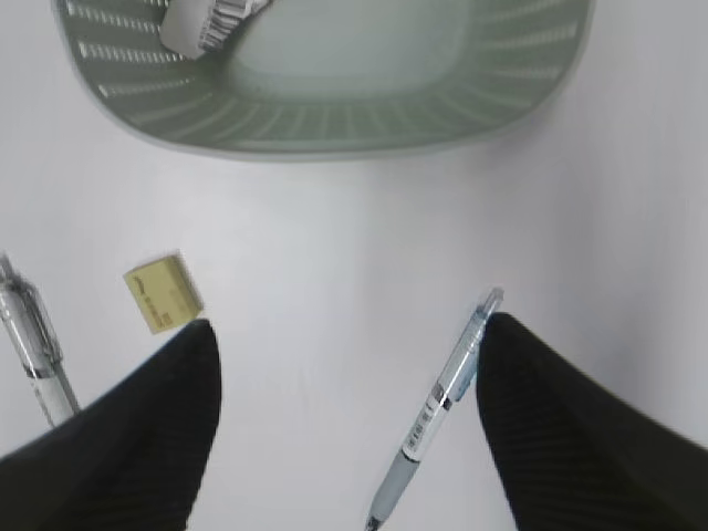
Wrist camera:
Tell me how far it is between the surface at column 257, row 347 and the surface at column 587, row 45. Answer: 20.1 cm
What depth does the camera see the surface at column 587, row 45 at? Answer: 23.0 cm
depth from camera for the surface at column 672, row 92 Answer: 23.5 cm
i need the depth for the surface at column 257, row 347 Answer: 26.4 cm
